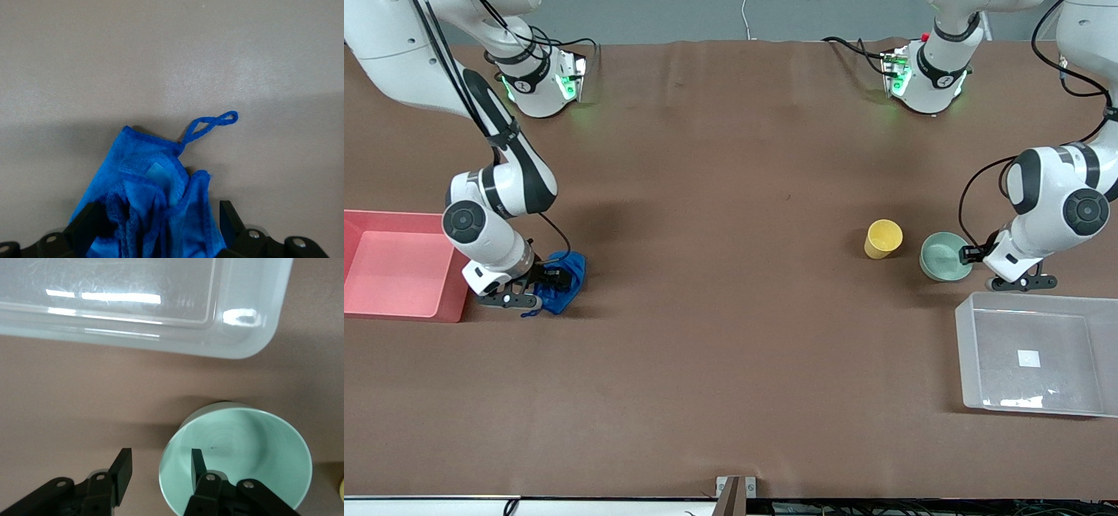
Input: The surface at (x=332, y=373) is how far from the bowl at (x=246, y=457), in cm? A rough figure will do.
Output: My estimate is 11 cm.
Input: Length of the straight line joining the surface at (x=217, y=367) and the surface at (x=78, y=309), in cm? A rough figure will do.
Output: It's about 13 cm.
Input: What's the depth to the bowl at (x=246, y=457), in cm? A rough figure will do.
Output: About 21 cm.
